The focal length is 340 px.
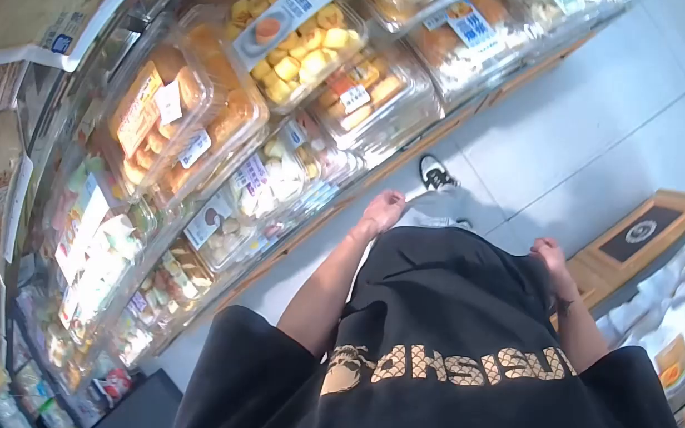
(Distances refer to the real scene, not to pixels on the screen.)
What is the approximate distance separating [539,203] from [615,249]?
36.1 centimetres

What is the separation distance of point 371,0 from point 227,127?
239mm

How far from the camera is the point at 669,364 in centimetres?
45.1

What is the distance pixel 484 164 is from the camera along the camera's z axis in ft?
3.999

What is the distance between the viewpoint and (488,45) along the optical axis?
500 mm

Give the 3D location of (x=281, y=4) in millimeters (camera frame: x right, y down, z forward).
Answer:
(-97, -280, 398)

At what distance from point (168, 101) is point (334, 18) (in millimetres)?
229

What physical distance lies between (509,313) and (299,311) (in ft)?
0.777

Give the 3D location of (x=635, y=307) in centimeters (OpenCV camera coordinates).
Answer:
(72.4, 22.5, 60.3)

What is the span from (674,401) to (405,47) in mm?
1047

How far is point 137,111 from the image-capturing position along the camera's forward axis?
13.13 inches

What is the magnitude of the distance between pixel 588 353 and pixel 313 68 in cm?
53.3

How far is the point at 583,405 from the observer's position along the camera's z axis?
189mm

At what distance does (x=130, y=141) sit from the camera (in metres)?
0.345

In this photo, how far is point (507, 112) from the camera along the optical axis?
3.747 feet

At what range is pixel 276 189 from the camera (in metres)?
0.582

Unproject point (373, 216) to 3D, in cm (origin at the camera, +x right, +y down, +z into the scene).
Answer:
(4.9, 0.4, 55.5)

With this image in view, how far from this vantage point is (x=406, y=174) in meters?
1.277
